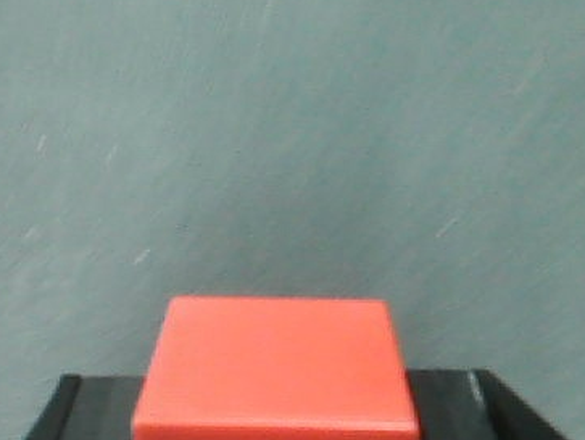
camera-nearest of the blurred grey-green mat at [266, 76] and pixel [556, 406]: Pixel [556, 406]
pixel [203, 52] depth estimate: 13 in
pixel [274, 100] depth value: 13 in
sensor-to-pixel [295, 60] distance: 13 in
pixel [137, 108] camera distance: 13 in
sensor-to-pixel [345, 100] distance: 13 in
